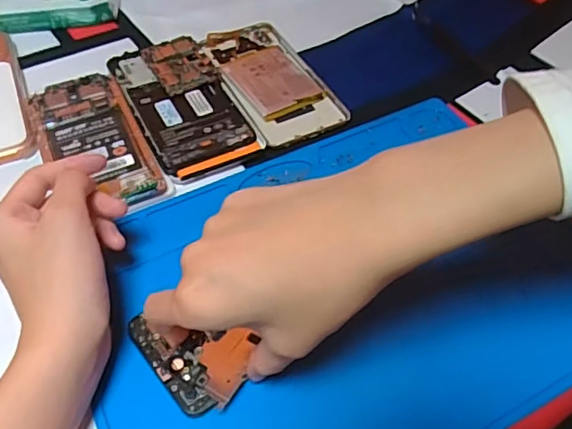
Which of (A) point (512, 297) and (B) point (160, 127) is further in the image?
(B) point (160, 127)

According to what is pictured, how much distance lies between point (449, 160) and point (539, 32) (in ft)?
1.297

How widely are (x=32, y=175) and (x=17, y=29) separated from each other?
263 mm

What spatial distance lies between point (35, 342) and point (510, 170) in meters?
0.222

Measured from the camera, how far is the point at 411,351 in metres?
0.312

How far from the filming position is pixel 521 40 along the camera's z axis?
0.509m

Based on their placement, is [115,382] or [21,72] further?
[21,72]

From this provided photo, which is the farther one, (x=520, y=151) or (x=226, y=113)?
(x=226, y=113)

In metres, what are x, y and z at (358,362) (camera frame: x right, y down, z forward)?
(0.041, 0.084, 0.307)

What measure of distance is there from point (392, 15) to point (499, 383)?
1.200 ft

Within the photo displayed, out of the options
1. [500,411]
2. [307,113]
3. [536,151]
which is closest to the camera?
[536,151]

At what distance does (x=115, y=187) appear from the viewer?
36.8 centimetres

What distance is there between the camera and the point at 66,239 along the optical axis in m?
0.272

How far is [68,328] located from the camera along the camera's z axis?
0.849 feet

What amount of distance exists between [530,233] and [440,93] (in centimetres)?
15.1

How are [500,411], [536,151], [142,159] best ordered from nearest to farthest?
1. [536,151]
2. [500,411]
3. [142,159]

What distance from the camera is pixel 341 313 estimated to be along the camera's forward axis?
22.4 cm

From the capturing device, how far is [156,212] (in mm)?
370

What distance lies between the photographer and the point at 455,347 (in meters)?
0.315

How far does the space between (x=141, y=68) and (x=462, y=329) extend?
324 millimetres

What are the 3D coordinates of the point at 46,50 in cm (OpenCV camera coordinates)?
(-21.8, -15.0, 49.5)

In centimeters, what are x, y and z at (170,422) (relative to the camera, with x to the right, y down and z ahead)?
(-6.1, 11.0, 28.7)

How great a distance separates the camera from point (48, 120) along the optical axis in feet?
1.325
